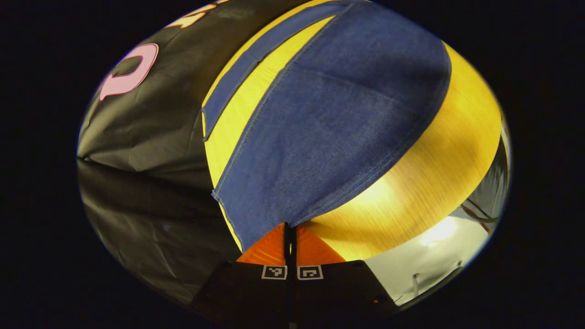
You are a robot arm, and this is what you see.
the spot at pixel <397, 230> depth value: 9.4 cm
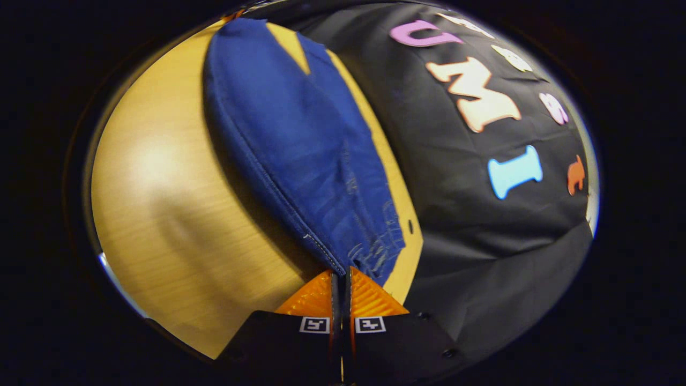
the spot at pixel <460, 301> depth value: 46.6 cm
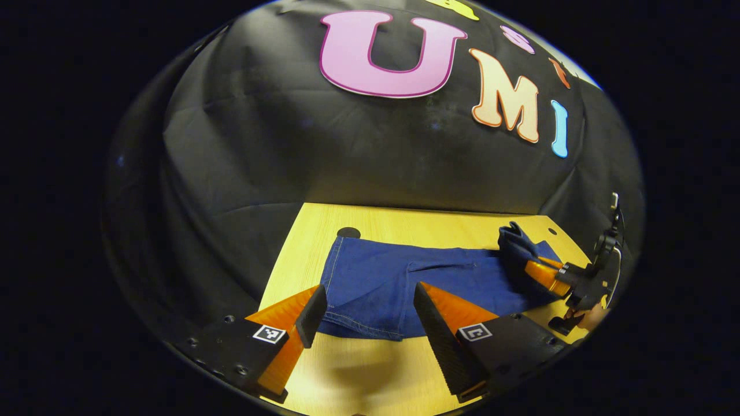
the yellow wooden table at pixel <404, 222> depth value: 49.9 cm
